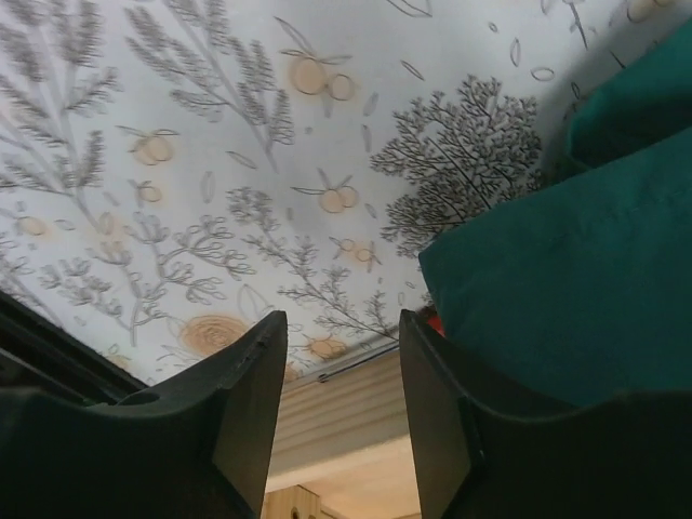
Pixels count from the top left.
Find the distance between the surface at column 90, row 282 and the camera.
19.3 centimeters.
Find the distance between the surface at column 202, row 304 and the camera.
20.4 centimeters.
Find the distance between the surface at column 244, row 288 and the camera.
19.6 centimeters.
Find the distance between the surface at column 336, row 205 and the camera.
16.7 centimeters.
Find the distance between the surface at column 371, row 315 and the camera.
21.0 centimeters.
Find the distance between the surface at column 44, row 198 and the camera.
16.3 centimeters.
